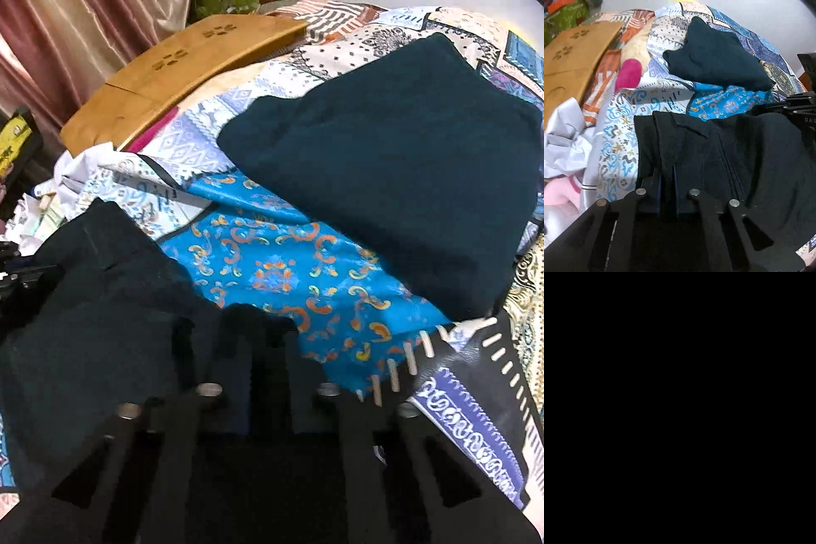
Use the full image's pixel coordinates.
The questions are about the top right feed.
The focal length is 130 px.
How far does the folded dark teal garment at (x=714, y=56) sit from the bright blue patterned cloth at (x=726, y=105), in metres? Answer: 0.127
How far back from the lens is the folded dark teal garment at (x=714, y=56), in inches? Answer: 10.1
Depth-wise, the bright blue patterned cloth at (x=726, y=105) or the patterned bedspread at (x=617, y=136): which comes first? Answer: patterned bedspread
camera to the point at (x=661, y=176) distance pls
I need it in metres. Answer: 0.100
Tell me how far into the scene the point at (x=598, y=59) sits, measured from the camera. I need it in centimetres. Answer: 22.8
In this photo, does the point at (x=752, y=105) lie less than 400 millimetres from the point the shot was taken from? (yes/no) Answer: yes
